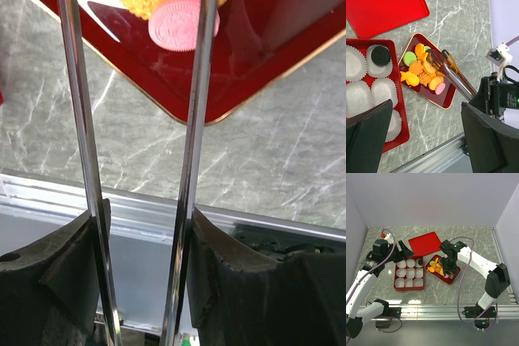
Input: What forward distance along the gripper's pointing direction separates the fingertips from the metal rail @ column 135, row 209? Tell me briefly.
Output: Close to 113 mm.
Input: Tell me the sideways distance I'd have to cover to line up with the pink cookie @ column 177, row 14. Tell me briefly.
Output: It comes to 18 mm to the right.
Input: I need to center on the metal rail @ column 135, row 209. Shift left or right? Tell me briefly.
Output: The metal rail @ column 135, row 209? left.
Input: Report the distance the pink cookie @ column 177, row 14 lies ahead of the fingertips along the gripper's heading. Tell me briefly.
Output: 99 mm more.
